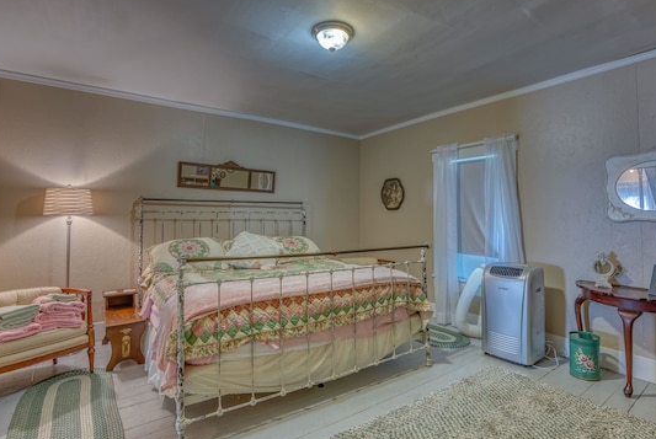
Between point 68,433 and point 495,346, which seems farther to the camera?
point 495,346

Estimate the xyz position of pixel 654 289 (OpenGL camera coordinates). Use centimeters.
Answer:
(244, -53, -245)

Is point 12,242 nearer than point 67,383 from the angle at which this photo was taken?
No

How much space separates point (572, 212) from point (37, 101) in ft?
17.2

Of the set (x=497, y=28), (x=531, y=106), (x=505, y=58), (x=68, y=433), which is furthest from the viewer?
(x=531, y=106)

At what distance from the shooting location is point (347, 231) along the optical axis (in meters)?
5.51

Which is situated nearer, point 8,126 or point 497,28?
point 497,28

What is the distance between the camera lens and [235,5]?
7.36 ft

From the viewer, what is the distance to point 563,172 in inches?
128

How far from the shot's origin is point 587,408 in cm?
225

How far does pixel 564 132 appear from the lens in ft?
10.7

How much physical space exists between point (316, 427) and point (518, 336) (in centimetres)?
200

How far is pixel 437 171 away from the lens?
434cm

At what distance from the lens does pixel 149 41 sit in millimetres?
2713

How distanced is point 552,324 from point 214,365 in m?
3.19

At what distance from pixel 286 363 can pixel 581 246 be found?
113 inches

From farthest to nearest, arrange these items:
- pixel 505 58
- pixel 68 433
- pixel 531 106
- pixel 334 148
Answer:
pixel 334 148, pixel 531 106, pixel 505 58, pixel 68 433

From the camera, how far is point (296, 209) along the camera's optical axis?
4994mm

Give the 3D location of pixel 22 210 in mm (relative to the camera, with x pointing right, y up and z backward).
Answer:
(-2908, 72, -3358)

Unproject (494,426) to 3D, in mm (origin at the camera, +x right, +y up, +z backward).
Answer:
(1054, -1311, -2061)

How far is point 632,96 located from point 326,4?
8.80 ft

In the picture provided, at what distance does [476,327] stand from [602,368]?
1.11 meters

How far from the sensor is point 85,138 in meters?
3.64
